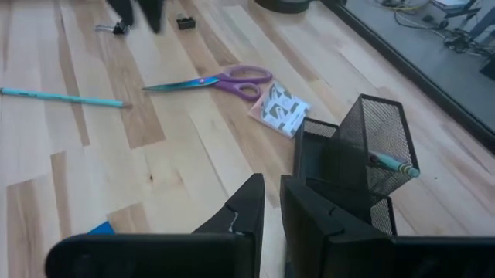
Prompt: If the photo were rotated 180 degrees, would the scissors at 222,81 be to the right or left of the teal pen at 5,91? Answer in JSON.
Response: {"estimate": "left"}

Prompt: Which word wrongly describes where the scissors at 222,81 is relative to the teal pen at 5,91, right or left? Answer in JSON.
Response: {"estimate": "left"}

